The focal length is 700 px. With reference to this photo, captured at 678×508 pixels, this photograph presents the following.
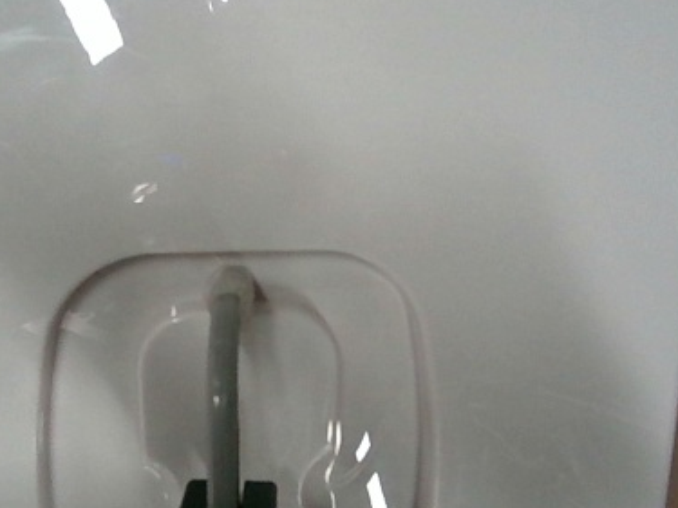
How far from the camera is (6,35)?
154 mm

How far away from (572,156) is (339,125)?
0.058 m

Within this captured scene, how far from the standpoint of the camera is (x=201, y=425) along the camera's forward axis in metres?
0.174

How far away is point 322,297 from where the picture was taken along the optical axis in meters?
0.181

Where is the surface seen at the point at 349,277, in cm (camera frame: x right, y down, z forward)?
(0.2, 0.6, 18.2)

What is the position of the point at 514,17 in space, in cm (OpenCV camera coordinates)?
(4.0, -5.5, 16.9)

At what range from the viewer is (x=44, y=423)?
172 millimetres

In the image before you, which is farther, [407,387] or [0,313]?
[407,387]

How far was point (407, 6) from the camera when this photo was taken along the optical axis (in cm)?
16.5

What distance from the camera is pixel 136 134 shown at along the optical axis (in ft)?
0.528

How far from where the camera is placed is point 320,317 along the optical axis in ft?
0.596

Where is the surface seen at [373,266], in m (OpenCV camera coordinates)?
(0.008, 0.003, 0.181)

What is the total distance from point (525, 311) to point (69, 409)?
120mm

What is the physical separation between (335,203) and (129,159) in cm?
5.0

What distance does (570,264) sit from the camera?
0.182m

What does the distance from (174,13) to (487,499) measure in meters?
0.150

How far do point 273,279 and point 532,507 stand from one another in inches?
3.82

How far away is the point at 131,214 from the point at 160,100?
0.028m

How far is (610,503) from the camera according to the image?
0.655ft
